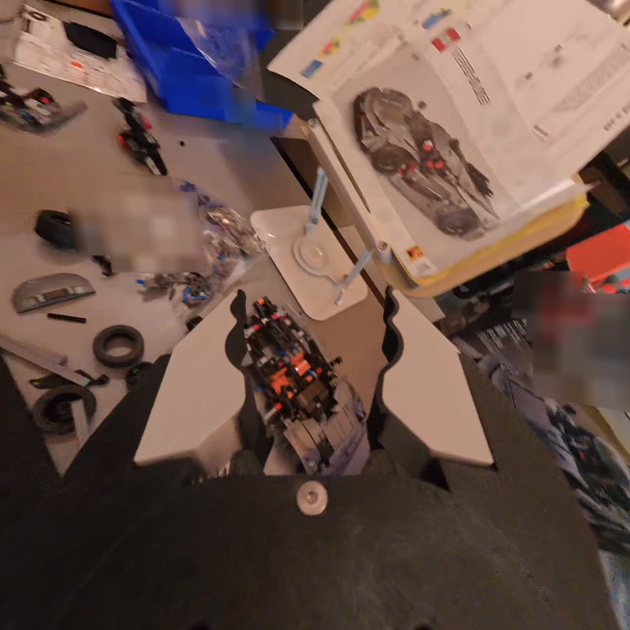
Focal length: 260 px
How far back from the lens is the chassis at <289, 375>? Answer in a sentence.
The depth is 353 millimetres.

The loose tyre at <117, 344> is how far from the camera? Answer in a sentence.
That's 294 millimetres.

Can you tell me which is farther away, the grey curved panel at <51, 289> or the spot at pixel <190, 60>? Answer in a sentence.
The spot at pixel <190, 60> is farther.

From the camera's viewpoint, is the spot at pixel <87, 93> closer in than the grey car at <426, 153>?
No.

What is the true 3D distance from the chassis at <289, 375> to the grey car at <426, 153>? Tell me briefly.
Approximately 319 millimetres.

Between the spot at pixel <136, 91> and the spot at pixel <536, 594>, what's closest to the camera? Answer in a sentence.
The spot at pixel <536, 594> is the nearer one.

